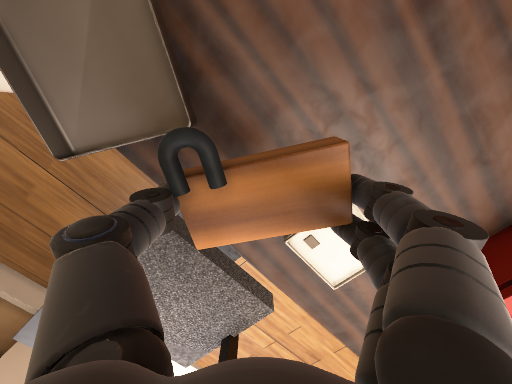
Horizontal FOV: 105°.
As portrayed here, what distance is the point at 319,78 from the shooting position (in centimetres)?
26.4

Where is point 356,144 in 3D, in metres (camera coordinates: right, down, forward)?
(0.151, -0.071, 0.295)

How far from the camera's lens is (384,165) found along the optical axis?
1.005ft

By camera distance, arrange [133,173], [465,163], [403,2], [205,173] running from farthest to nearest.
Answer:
[133,173], [465,163], [403,2], [205,173]

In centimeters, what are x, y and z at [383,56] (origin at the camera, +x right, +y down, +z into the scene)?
(16.5, -17.6, 25.5)

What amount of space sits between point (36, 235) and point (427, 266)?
1.88 metres

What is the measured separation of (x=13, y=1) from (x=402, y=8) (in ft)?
1.52

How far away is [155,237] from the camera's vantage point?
111 millimetres

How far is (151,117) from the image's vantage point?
279 millimetres

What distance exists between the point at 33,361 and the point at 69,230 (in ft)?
0.16

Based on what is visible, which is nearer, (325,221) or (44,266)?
(325,221)

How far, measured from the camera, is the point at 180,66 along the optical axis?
10.19 inches

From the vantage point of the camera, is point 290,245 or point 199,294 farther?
point 199,294

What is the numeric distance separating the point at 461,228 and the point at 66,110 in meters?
0.42

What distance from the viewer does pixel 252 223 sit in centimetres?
14.3

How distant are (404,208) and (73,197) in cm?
155.4

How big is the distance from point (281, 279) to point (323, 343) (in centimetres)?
170.6

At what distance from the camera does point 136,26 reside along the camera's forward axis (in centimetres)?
24.1

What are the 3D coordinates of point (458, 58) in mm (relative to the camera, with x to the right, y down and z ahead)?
(263, -174, 255)

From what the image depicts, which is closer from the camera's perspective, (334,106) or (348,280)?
(334,106)

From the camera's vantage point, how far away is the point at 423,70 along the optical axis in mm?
260

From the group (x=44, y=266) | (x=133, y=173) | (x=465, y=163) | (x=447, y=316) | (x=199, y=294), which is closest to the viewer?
(x=447, y=316)

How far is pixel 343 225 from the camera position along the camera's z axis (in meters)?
0.14
